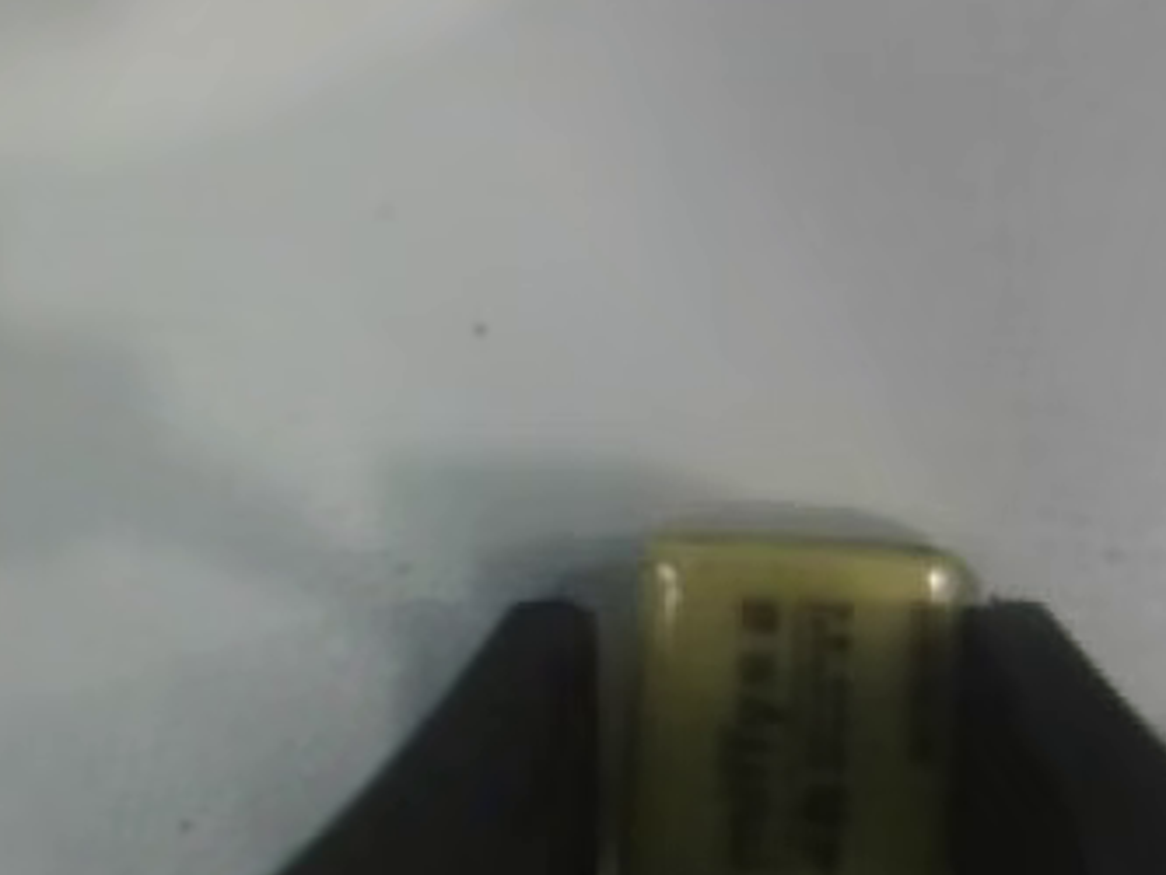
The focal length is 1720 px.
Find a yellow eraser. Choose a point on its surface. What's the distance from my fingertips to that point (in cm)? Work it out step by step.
Where the fingertips would meet: at (777, 729), depth: about 12.0 cm
Yellow eraser: at (793, 719), depth: about 11.1 cm
Ahead = object depth - fingertip depth = 11.1 - 12.0 = -0.9 cm
Right of the fingertips: about 0.1 cm
Down from the fingertips: about -0.3 cm
Total distance = sqrt(ahead^2 + right^2 + down^2) = sqrt((-0.9)^2 + 0.1^2 + (-0.3)^2) = 1.0 cm
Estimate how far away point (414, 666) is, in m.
0.125
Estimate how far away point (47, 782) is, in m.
0.124
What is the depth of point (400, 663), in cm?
12.5
